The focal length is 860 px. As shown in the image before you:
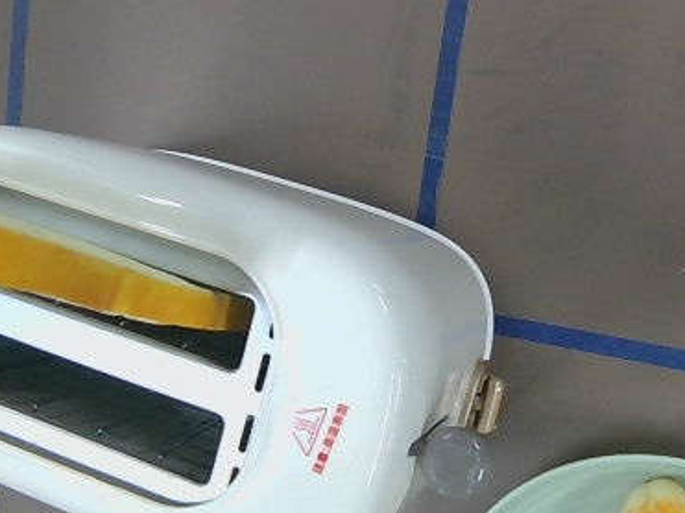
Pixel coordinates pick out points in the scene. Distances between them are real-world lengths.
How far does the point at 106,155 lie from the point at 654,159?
242 mm

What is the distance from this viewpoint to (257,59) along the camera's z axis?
452 millimetres

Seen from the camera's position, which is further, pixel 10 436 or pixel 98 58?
pixel 98 58

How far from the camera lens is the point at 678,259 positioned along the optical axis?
394mm

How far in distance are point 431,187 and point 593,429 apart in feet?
0.471

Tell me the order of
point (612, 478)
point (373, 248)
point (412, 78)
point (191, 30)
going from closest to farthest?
point (373, 248) < point (612, 478) < point (412, 78) < point (191, 30)

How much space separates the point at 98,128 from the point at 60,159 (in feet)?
0.594

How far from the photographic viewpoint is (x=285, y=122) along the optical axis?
45.0 cm

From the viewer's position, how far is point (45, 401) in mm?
337

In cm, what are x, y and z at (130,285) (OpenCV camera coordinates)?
(-6.2, 0.8, 25.2)

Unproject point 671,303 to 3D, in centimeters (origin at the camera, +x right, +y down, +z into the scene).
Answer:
(15.4, 2.2, 39.6)

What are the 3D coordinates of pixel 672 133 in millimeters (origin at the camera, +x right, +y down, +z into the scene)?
(151, -56, 390)

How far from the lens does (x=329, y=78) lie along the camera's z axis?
441 mm

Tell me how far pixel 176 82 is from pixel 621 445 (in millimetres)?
296

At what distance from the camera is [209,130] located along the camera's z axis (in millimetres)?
464

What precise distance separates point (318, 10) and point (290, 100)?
4.7 centimetres

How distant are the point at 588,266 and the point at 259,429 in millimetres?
197

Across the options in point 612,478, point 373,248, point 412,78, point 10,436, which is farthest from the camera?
point 412,78

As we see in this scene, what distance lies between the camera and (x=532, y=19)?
0.407m

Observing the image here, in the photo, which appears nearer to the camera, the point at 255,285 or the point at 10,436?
the point at 255,285

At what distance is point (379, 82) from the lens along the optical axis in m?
0.433

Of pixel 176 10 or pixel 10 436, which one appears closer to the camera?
pixel 10 436

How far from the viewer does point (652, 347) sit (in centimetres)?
40.0
